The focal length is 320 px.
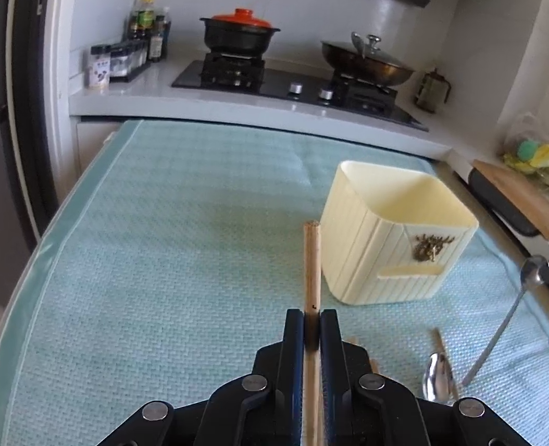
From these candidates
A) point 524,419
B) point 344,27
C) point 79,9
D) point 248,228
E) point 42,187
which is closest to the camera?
point 524,419

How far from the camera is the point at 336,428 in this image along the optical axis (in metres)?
0.060

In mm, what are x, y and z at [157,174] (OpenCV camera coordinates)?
(-196, -80, 507)

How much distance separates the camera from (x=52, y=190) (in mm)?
675

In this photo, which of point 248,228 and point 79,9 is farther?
point 79,9

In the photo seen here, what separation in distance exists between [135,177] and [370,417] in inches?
20.20

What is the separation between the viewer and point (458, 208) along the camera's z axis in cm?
35.9

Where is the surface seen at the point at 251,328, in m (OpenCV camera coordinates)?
(-0.024, 0.106, 0.312)

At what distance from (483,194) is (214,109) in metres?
0.667

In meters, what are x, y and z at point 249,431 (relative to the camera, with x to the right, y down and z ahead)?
(-0.007, 0.046, 0.061)

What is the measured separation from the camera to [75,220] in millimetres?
386

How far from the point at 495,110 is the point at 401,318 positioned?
919 millimetres

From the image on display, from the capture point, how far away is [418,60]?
1.162 metres

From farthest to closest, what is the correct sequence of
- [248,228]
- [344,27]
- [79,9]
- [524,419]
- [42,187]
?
[344,27], [42,187], [79,9], [248,228], [524,419]

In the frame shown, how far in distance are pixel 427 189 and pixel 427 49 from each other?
3.628ft

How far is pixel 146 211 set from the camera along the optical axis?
0.429 meters

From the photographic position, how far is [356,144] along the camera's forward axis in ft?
2.534

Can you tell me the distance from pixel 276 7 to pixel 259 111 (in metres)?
0.638

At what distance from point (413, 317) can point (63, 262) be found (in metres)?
0.432

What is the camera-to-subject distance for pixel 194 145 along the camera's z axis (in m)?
0.611

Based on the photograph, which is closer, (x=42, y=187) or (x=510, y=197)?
(x=510, y=197)

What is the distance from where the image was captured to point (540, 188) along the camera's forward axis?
73.9 cm

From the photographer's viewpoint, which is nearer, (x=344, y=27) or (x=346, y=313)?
(x=346, y=313)
